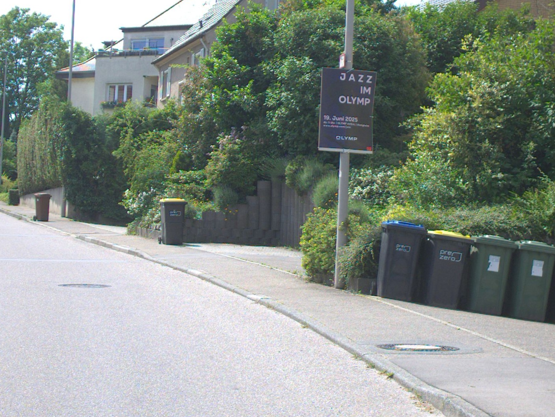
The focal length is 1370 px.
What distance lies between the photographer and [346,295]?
1967 cm

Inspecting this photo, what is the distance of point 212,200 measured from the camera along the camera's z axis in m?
34.6

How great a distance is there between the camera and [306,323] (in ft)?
52.6

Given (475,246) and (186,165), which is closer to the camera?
(475,246)

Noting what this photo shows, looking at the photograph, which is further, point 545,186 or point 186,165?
point 186,165

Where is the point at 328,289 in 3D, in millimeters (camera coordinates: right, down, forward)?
(775, 1216, 20604)

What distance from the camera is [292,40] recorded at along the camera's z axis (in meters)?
33.3

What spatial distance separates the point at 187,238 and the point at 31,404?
22.1 metres

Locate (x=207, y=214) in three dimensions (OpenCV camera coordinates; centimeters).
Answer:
(-171, 15, 3335)

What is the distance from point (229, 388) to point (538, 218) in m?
9.70

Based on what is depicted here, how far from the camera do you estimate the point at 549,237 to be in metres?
19.4

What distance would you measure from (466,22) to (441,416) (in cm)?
2886

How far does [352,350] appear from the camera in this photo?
13.3 metres

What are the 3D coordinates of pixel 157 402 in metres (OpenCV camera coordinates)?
(-0.90, 1.43, 10.15)

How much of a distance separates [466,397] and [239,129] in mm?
25075

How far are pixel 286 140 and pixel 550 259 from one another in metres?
15.4

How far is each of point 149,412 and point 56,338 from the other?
482cm

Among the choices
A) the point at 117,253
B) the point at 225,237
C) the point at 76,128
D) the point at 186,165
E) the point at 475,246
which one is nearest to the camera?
the point at 475,246

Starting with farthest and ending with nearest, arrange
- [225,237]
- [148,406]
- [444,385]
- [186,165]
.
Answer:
[186,165] > [225,237] > [444,385] > [148,406]

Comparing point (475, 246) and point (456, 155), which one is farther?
point (456, 155)

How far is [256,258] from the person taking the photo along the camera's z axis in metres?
28.0

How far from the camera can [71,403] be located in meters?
9.98

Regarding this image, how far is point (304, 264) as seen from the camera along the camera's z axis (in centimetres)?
2645
